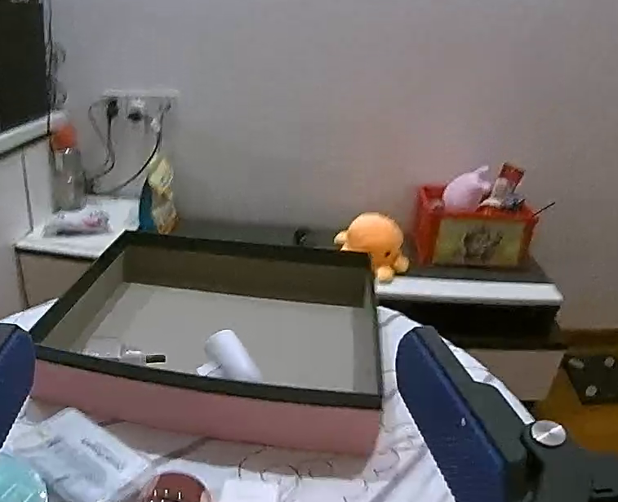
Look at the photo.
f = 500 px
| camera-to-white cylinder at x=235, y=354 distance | 36.8 cm. |
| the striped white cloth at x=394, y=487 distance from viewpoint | 32.5 cm. |
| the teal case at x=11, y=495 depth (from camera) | 24.2 cm. |
